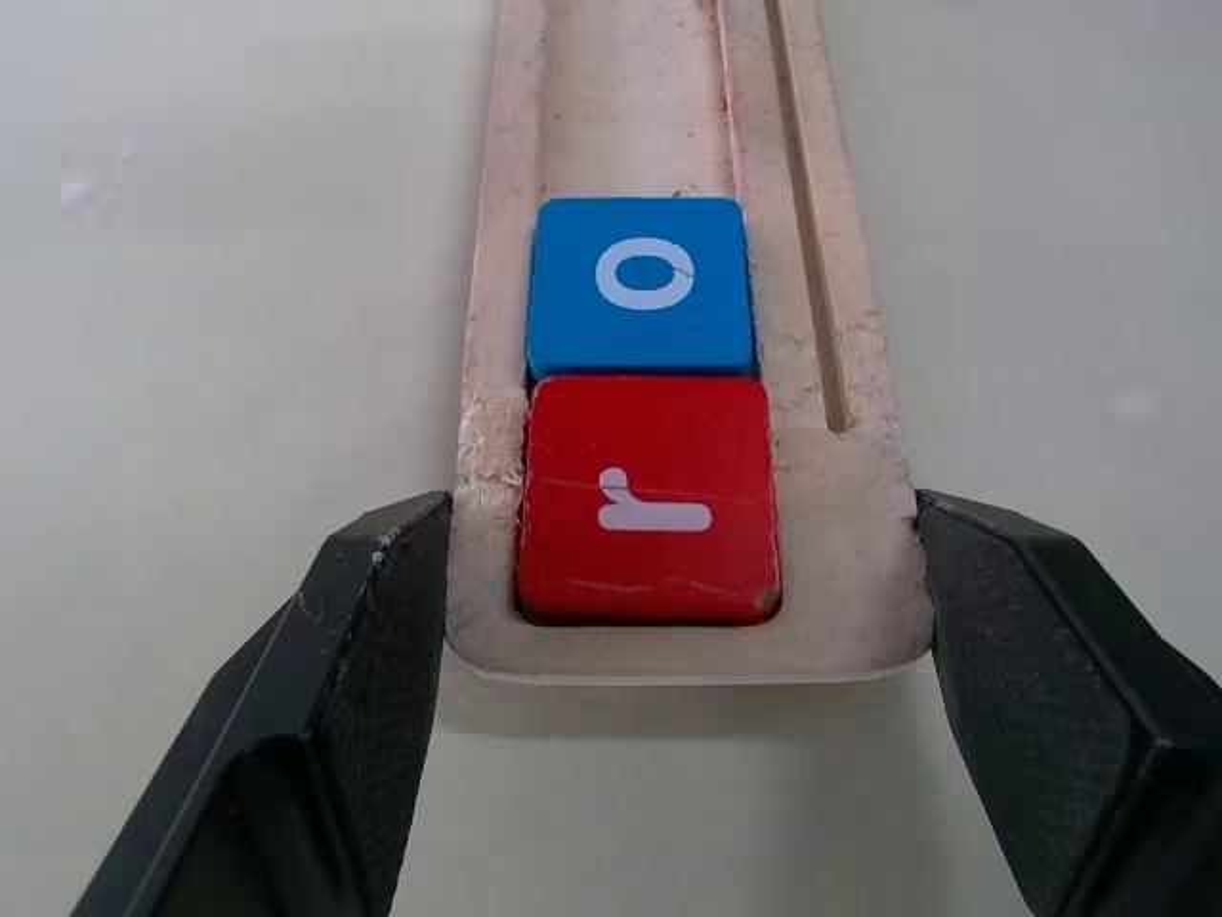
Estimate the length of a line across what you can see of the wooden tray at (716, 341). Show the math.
True size ~ 6.2 cm
Endpoints: (466, 341), (883, 341)
Size in pixels = 883 - 466 = 417 px
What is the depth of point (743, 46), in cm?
13.9
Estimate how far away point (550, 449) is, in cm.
9.7
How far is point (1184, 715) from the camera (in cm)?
5.8
